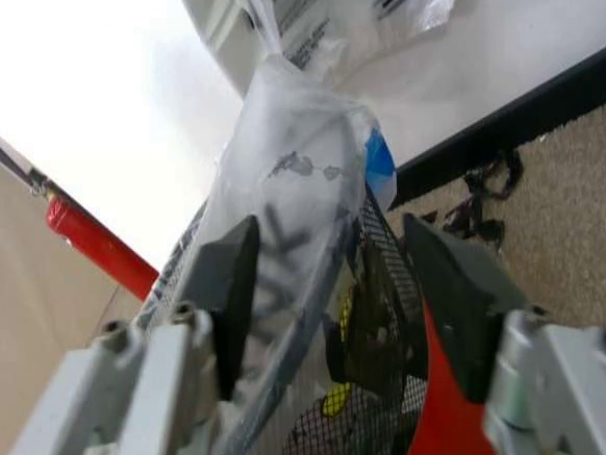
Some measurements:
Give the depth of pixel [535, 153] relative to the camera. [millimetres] 403 millimetres
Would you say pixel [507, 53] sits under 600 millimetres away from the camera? yes
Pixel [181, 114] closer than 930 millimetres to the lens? yes
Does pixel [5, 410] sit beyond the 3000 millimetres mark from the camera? no
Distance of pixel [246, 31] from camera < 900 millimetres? yes
